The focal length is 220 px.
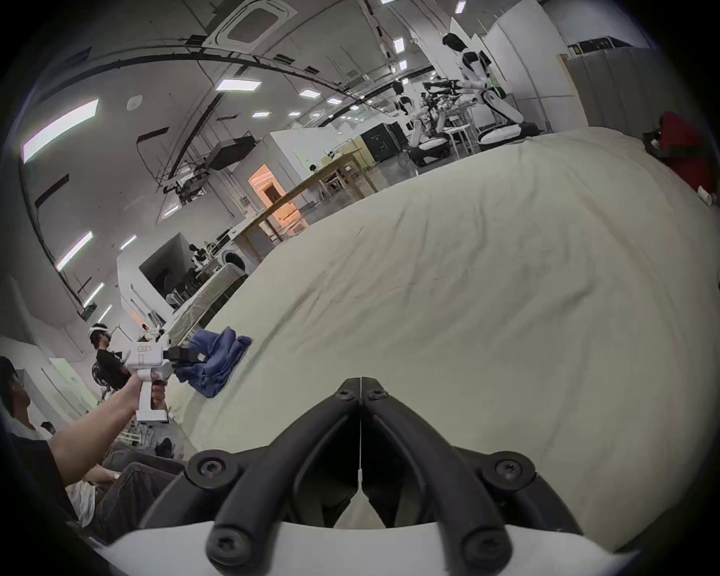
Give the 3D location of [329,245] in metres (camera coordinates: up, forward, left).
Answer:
(0.141, 0.699, 0.102)

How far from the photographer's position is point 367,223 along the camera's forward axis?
660 mm

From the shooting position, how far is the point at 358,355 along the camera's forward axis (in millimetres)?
261

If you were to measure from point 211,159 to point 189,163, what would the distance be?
4.073 ft

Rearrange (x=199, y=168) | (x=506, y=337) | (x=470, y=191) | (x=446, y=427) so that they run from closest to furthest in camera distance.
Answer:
(x=446, y=427)
(x=506, y=337)
(x=470, y=191)
(x=199, y=168)

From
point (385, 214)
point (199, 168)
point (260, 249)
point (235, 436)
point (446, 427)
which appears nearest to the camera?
point (446, 427)

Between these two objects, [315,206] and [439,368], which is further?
[315,206]

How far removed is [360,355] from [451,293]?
13.8 cm

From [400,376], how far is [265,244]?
3.00 meters

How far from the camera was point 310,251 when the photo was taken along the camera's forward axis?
2.519ft

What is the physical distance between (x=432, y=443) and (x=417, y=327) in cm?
18.6

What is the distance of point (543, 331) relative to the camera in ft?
0.49

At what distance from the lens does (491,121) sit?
3.13 meters

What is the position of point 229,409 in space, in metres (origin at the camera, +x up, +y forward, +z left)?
(-0.223, 0.309, 0.241)

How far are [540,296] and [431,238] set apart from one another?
0.782 ft

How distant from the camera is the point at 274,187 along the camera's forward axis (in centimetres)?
679.5

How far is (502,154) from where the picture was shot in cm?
57.6

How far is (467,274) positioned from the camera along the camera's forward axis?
0.26m

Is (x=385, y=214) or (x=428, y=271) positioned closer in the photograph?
(x=428, y=271)

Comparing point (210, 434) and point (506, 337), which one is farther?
point (210, 434)

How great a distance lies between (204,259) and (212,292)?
4.56 m

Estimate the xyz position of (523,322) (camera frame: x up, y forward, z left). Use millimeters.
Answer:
(-34, 170, -159)

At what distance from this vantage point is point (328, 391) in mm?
240
